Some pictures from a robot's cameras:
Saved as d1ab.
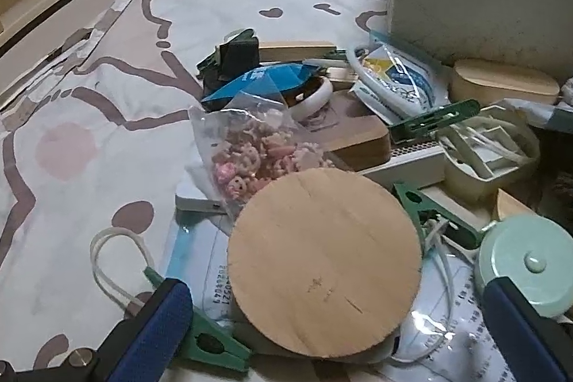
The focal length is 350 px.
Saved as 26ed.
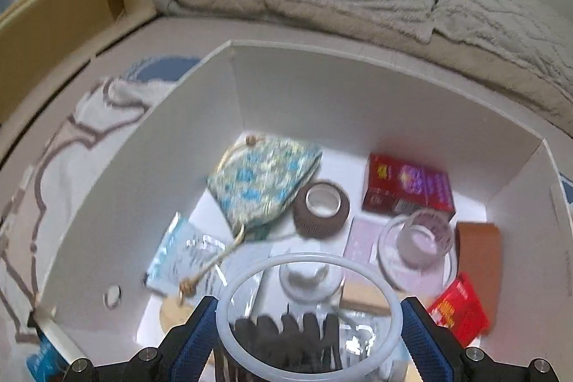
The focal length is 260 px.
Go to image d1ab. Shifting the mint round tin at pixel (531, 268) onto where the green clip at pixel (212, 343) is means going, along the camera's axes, 12.1 centimeters to the left, 2.2 centimeters down and 1.2 centimeters back.
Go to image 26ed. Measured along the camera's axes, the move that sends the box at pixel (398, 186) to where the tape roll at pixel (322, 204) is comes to 6.9 centimeters to the left, 1.9 centimeters down and 1.0 centimeters back.
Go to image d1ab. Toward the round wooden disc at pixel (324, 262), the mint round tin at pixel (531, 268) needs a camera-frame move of 8.1 centimeters to the left, 0.8 centimeters up and 0.9 centimeters back.
